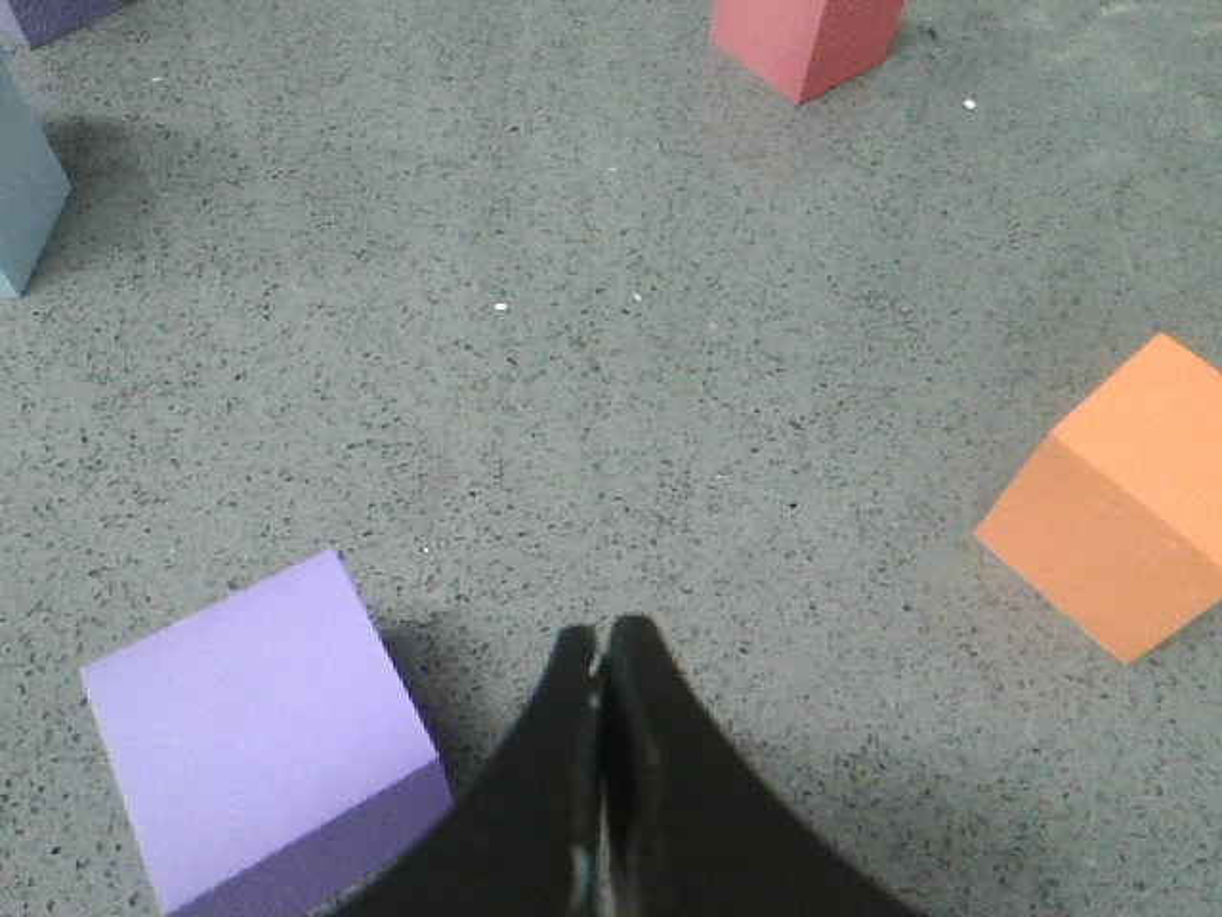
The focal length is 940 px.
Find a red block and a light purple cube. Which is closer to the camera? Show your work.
Red block: at (808, 46), depth ≈ 41.5 cm
Light purple cube: at (277, 765), depth ≈ 20.6 cm
Comparison: 20.6 < 41.5
Answer: light purple cube
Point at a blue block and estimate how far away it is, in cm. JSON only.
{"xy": [31, 176], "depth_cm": 35.1}
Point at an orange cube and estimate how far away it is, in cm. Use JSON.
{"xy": [1110, 516], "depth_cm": 26.6}
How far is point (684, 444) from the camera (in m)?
0.329
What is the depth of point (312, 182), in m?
0.389
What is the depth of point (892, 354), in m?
0.357
